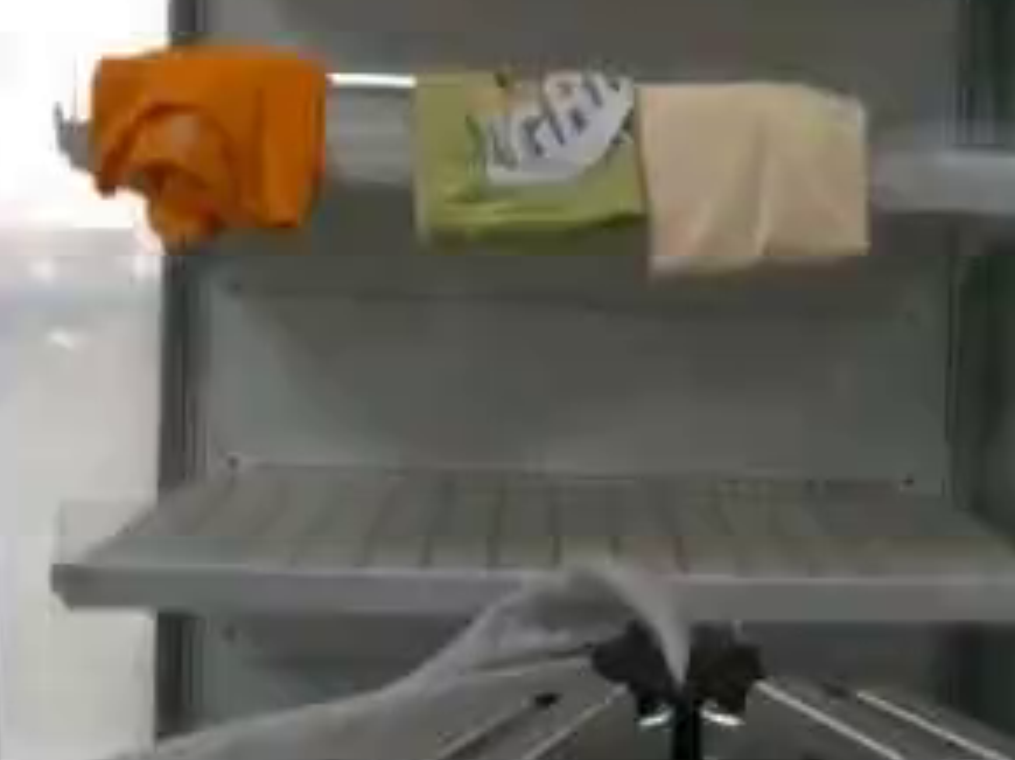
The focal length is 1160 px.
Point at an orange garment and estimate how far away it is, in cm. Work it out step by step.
Position in the image: (201, 110)
Edge pixels: (92, 147), (323, 147)
Span in pixels = 323 − 92 = 231 px
Physical span ≈ 18.4 cm
Distance = focal length × physical span ÷ span in pixels = 1160 × 18.4 ÷ 231 = 92.4 cm
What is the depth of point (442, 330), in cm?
134.2
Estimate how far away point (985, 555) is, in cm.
112.9
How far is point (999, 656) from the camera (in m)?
1.315
